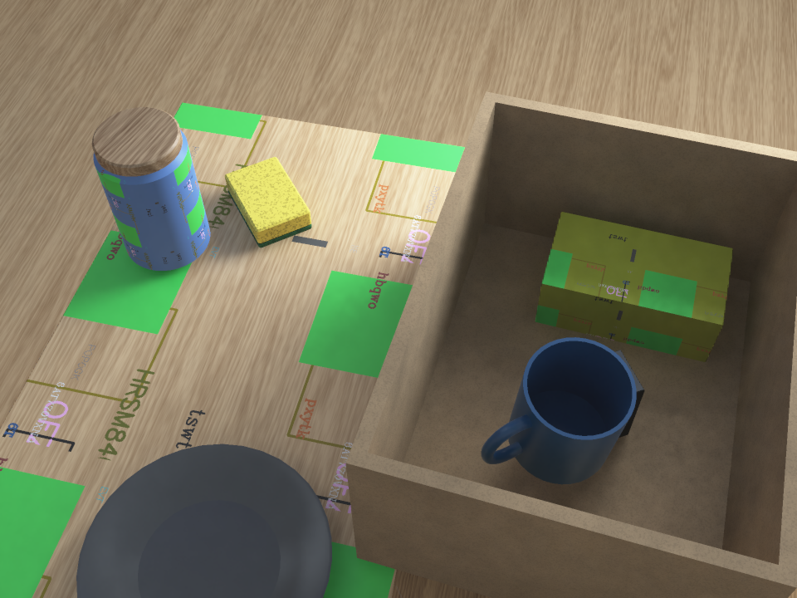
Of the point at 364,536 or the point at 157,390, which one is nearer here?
the point at 364,536

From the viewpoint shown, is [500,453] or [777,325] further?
[777,325]

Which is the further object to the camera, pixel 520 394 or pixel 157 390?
pixel 157 390

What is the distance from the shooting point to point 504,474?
82.3cm

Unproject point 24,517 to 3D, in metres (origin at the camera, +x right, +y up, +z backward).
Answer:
(-0.321, -0.187, -0.808)

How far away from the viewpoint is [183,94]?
99.06 inches

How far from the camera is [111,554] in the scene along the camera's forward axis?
2.537 ft

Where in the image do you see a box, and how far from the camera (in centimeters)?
[635,286], 86.6 centimeters

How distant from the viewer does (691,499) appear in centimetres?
80.7

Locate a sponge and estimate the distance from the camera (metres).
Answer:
(268, 202), 0.989 metres

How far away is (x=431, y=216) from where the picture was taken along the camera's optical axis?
1.012 m

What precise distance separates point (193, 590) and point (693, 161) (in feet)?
1.872

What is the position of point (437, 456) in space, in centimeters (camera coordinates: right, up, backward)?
(3.5, -14.0, -83.5)

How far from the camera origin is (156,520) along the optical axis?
2.620ft

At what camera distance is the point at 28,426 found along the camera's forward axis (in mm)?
862

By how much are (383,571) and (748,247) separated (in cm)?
46.7

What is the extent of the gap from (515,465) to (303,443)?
190 millimetres

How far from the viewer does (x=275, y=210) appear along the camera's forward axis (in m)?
0.982

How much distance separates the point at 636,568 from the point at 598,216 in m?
0.405
